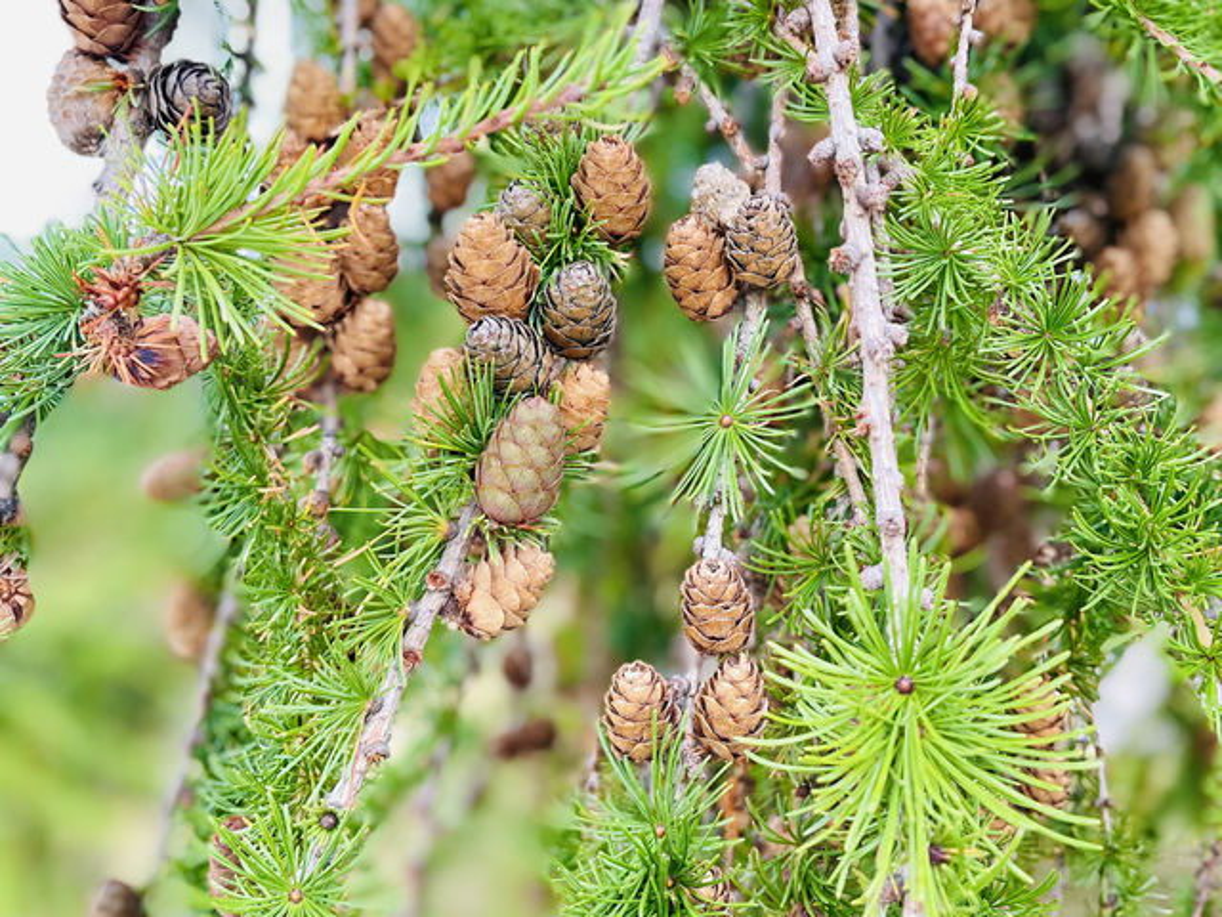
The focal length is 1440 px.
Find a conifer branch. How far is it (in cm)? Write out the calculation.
Position in the image: (403, 673)
Opposite edges: (338, 807), (472, 501)
Apparent span = √((472 − 338)² + (807 − 501)²) = 334 px
Real span ≈ 7.8 cm
Depth = focal length × real span ÷ apparent span = 1440 × 7.8 ÷ 334 = 33.6 cm
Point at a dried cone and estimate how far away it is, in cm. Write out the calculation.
Position in the image: (522, 465)
Opposite edges: (503, 524), (545, 398)
Apparent span = √((545 − 503)² + (524 − 398)²) = 133 px
Real span ≈ 3.1 cm
Depth = focal length × real span ÷ apparent span = 1440 × 3.1 ÷ 133 = 33.6 cm
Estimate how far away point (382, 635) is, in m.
0.35
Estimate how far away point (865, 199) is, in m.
0.35
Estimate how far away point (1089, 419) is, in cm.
37.0
